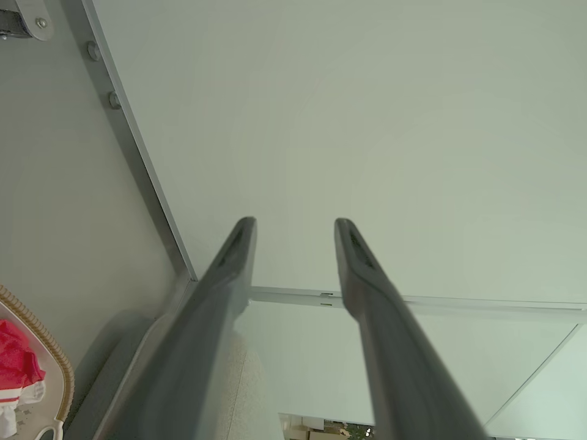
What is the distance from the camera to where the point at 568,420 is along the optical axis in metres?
1.246

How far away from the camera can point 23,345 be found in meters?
0.339

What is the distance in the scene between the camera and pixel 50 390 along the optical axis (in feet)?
1.272

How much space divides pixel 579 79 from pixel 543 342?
0.834 m

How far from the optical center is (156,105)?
579mm

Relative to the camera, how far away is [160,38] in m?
0.498

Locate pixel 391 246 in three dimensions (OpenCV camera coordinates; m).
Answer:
(0.247, 0.066, 0.756)

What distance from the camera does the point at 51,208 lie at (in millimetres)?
511

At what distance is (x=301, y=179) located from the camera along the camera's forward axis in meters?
0.657

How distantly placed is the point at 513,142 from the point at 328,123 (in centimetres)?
34.2

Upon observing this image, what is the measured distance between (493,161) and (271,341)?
0.925m

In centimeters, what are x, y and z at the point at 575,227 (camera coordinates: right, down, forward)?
(61.9, 1.7, 64.5)

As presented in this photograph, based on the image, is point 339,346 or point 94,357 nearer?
point 94,357

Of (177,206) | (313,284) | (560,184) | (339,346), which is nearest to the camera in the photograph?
(560,184)

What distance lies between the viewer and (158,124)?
0.606 m

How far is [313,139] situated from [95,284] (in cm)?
55.5

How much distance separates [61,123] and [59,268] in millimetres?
270

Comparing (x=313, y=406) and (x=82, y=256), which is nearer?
(x=82, y=256)

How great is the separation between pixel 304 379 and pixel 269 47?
4.166ft

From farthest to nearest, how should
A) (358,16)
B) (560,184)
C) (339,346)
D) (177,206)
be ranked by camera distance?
(339,346), (177,206), (560,184), (358,16)

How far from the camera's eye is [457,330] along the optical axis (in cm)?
93.3

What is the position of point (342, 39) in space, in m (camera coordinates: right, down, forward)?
(0.080, -0.296, 0.473)

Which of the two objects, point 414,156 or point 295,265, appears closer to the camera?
point 414,156
